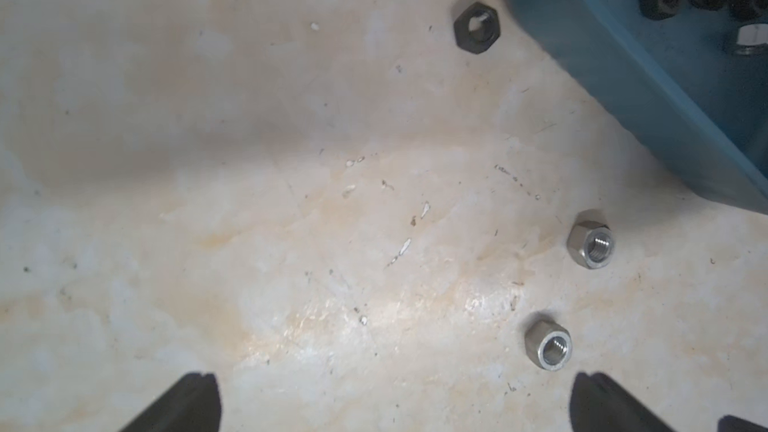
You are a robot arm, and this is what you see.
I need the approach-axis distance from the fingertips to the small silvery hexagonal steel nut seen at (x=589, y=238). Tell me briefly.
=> Still 4.7 inches.
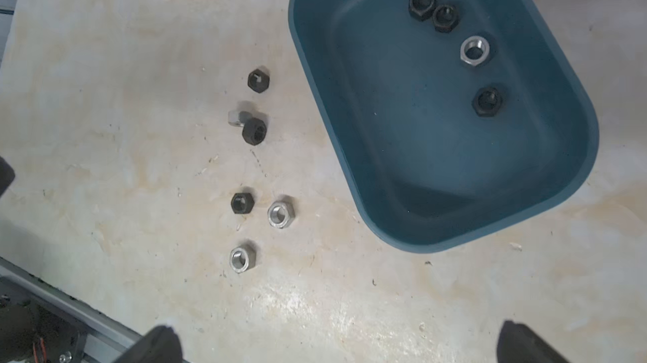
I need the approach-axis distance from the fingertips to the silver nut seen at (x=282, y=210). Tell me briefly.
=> Still 8.4 inches.
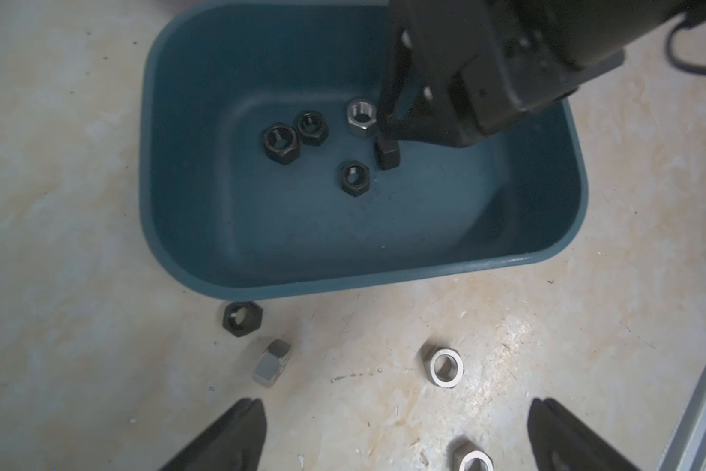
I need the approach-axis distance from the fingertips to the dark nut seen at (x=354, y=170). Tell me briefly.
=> Still 5.9 inches.
